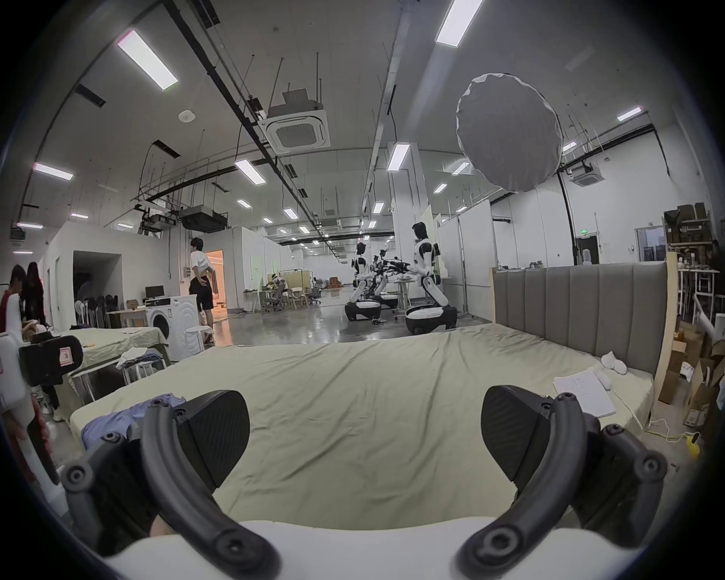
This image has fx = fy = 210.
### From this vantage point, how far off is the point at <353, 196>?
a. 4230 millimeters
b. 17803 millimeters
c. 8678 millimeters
c. 8678 millimeters

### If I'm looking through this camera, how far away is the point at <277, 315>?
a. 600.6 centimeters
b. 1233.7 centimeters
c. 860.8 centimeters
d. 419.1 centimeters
a. 600.6 centimeters

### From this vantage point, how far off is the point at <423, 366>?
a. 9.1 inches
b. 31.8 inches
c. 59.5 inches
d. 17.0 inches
b. 31.8 inches

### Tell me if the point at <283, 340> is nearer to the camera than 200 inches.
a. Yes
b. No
a. Yes

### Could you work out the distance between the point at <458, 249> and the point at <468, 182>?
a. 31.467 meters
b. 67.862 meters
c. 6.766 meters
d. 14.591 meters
c. 6.766 meters

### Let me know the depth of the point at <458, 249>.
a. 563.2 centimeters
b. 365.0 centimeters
b. 365.0 centimeters

